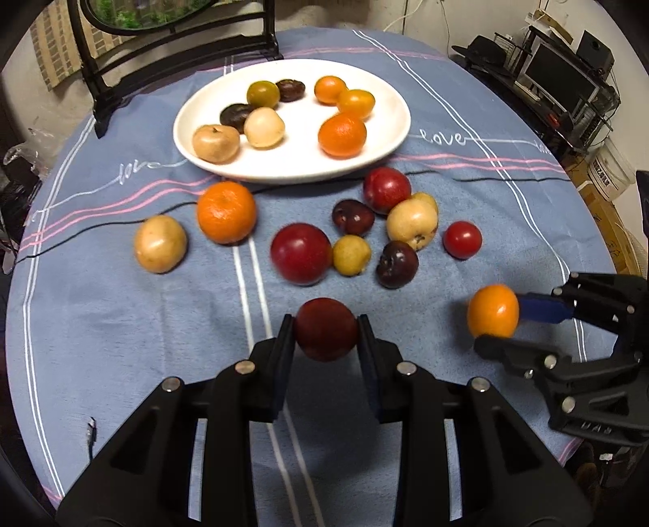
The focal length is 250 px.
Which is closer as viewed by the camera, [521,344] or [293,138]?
[521,344]

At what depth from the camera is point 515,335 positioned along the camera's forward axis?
155 mm

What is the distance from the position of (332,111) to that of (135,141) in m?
0.26

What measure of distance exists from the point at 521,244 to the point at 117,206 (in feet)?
1.37

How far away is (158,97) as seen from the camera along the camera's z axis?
28.5 cm

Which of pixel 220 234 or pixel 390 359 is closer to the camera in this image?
pixel 390 359

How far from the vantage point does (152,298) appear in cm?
15.6

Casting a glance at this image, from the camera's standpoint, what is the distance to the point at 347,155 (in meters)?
0.21

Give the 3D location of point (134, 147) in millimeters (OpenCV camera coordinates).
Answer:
(-244, -141, 228)

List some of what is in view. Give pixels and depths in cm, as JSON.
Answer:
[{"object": "red fruit", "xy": [325, 329], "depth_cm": 10.5}, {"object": "striped blue tablecloth", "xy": [122, 324], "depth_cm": 14.3}]

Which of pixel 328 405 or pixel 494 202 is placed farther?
pixel 494 202

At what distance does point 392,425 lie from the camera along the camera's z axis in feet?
0.43

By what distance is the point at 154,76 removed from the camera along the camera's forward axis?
0.28 metres

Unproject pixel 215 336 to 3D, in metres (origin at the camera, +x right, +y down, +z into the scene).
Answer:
(-0.073, 0.053, 0.151)

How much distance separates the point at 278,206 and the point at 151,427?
0.18 m

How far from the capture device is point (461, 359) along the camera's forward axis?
0.491ft

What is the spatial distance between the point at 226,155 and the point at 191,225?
0.226ft

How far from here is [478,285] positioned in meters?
0.18
